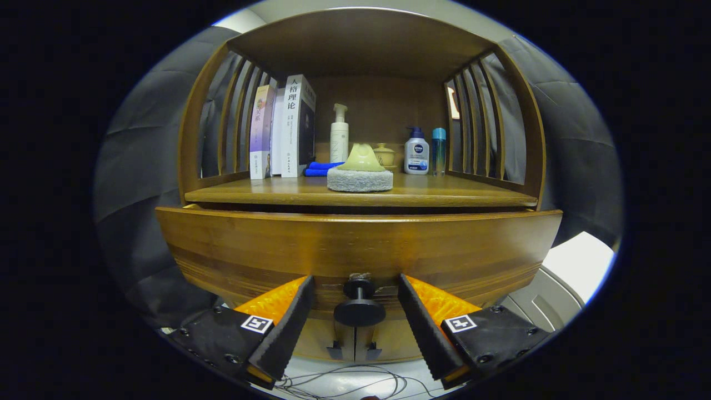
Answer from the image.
Operator: I'd like the distance from the camera to the surface at (311, 210).
Robot: Roughly 0.173 metres
Operator: Depth to the surface at (377, 76), please.
Robot: Roughly 0.425 metres
Operator: The surface at (369, 318) is how far from the surface at (323, 96)?
Robot: Roughly 0.602 metres
Operator: Work out how much farther the surface at (323, 96) lies from the camera than the surface at (420, 269) does.
Robot: Roughly 0.307 metres
Operator: the depth at the surface at (209, 260)?
Robot: Roughly 0.143 metres
Operator: How far away from the viewer does the surface at (329, 224) sit?
Robot: Roughly 0.132 metres
Operator: Can you tell if the surface at (369, 318) is more than 0.04 metres away from the camera? Answer yes or no.
Robot: Yes
Operator: how far is it the surface at (209, 260) to the surface at (420, 269)
Robot: Roughly 0.222 metres
